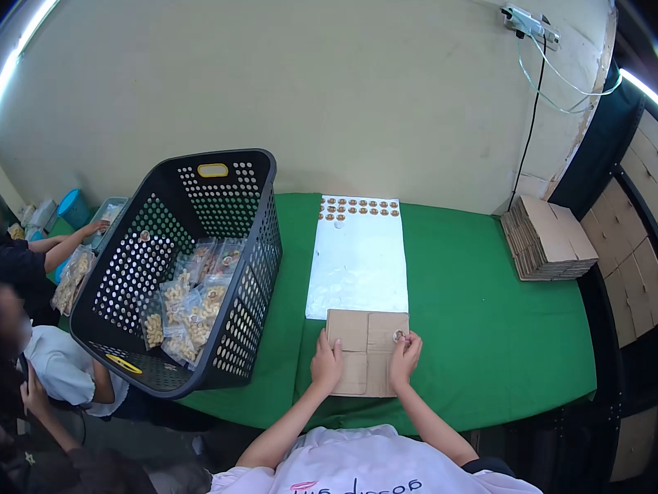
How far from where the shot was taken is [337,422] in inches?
20.23

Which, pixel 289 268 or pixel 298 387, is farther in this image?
pixel 289 268

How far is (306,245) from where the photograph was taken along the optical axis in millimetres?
823

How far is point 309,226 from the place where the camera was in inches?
34.17

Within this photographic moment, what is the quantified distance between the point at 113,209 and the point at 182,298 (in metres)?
0.860

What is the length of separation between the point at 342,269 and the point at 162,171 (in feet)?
2.083

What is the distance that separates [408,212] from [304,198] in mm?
397

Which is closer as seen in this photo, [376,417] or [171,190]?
[376,417]

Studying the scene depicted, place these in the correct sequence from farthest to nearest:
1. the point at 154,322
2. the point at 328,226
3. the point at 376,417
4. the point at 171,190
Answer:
1. the point at 328,226
2. the point at 171,190
3. the point at 154,322
4. the point at 376,417

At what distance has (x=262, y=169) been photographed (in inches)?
23.04

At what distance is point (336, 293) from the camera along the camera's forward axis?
0.734 m

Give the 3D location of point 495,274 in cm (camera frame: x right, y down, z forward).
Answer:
(60.9, 9.9, 77.0)

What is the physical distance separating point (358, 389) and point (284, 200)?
0.703m

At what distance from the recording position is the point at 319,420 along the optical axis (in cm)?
50.6

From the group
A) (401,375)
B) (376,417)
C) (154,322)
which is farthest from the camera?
(154,322)

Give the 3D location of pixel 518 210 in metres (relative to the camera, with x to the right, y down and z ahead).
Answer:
(0.772, -0.153, 0.806)

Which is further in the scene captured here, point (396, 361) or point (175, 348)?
point (175, 348)

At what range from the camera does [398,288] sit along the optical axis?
74.7cm

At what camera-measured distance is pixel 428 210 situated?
93.3 centimetres

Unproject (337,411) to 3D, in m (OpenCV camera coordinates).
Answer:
(0.024, 0.409, 0.531)

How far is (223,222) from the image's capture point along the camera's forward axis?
0.774m

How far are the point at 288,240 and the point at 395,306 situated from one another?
40.1cm

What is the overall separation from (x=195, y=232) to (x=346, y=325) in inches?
23.83
